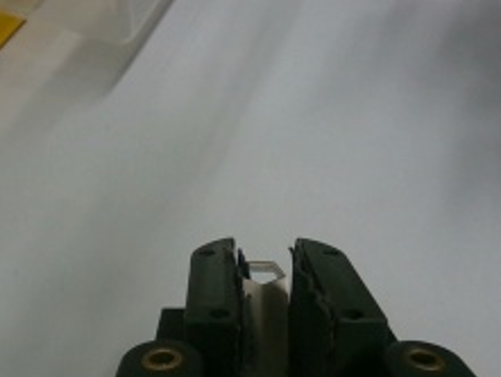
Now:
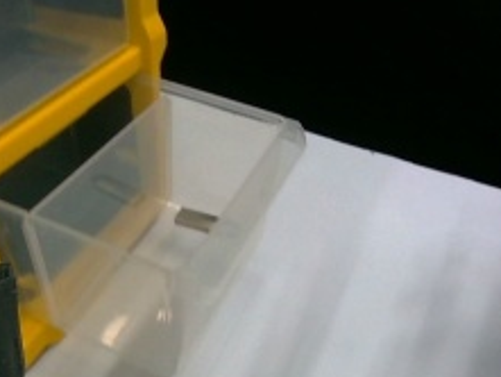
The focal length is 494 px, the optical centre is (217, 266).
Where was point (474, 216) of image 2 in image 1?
out of view
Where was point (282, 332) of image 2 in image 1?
[243, 23]
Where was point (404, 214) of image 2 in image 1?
out of view
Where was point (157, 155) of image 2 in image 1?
out of view
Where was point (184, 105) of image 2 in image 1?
out of view
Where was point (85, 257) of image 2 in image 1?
out of view
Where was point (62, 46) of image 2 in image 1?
out of view
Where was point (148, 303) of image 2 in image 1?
out of view
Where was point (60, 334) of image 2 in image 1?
out of view
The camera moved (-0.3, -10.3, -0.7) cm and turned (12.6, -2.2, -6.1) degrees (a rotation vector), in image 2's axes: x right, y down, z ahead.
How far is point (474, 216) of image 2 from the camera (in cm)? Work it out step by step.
Match in image 1: out of view, so can't triangulate
Depth by eye ≈ 35.9 cm
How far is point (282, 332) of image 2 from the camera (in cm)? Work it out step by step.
Match in image 1: (243, 23)
Lens distortion: small
Corrected for the turn = (243, 23) rotated by (-12.6, 2.2, 6.1) degrees = (278, 150)
Shift in y = 150 − 332 = -182 px
Pixels from centre = 150 − 266 = -116 px
Depth = (focal length × move down − pixels from centre × move ahead) / shift = (494 × (-10.3) − (-116) × (-0.7)) / (-182) = (-5088.2 − 81.2) / (-182) = -5169.4 / (-182) = 28.4 cm
